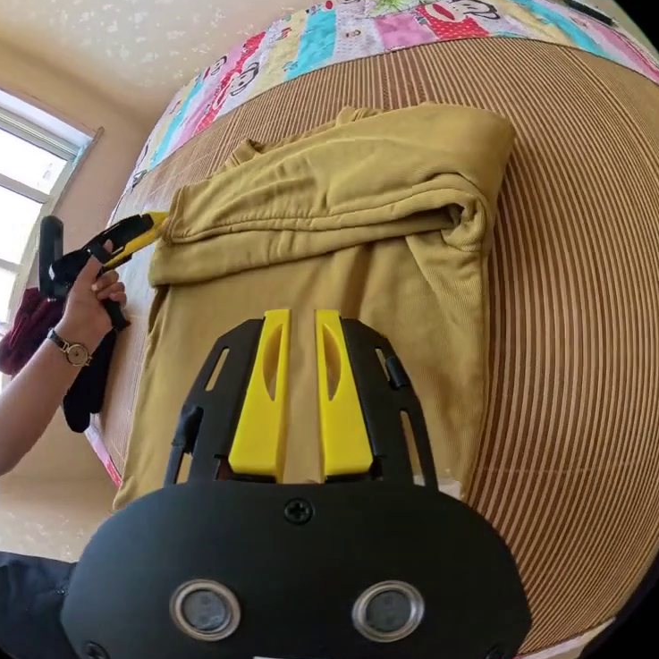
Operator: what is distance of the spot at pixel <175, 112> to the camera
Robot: ~0.733 meters
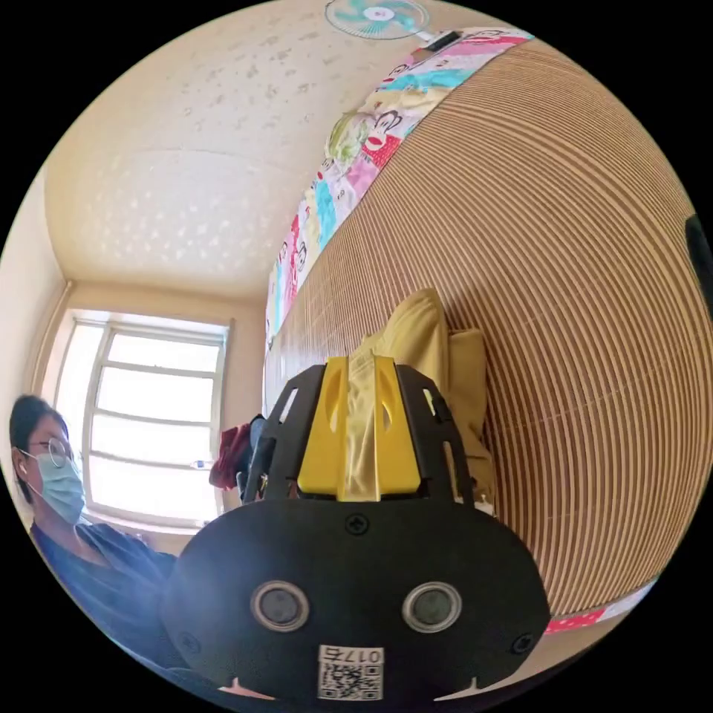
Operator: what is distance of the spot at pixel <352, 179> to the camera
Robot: ~0.557 meters
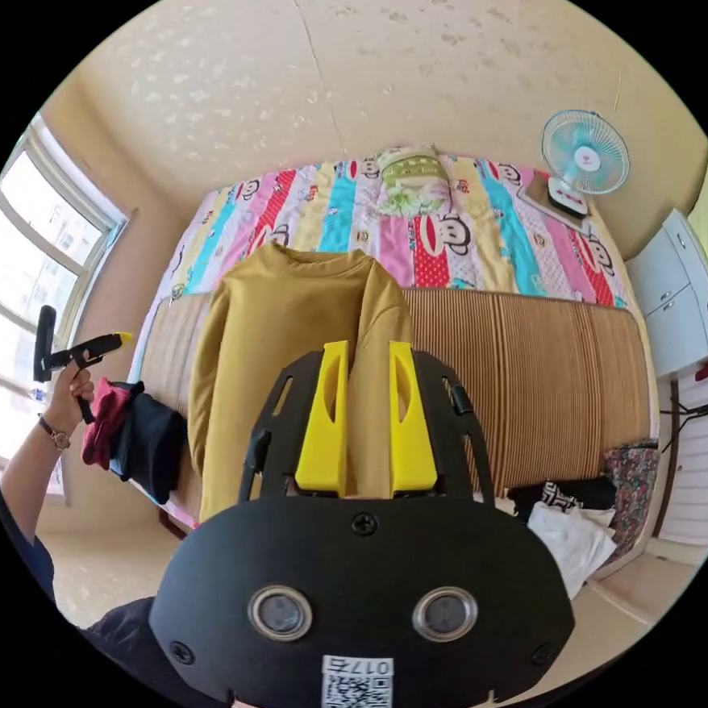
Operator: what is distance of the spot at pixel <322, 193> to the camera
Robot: ~0.854 meters
